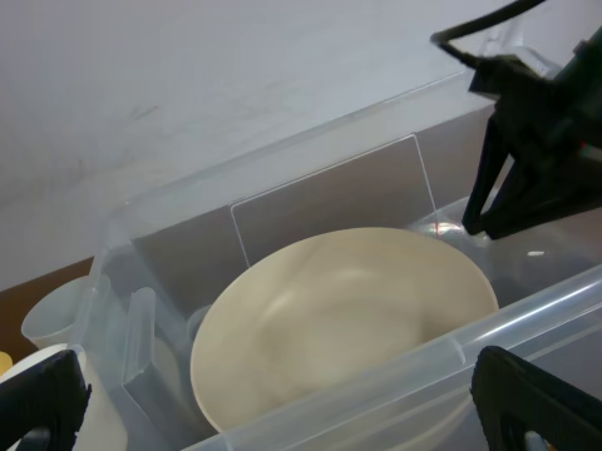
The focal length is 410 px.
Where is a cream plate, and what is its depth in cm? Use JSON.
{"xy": [361, 292], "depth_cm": 32.8}
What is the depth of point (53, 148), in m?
0.54
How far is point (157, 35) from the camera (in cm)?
51.1
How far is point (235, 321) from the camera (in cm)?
31.7
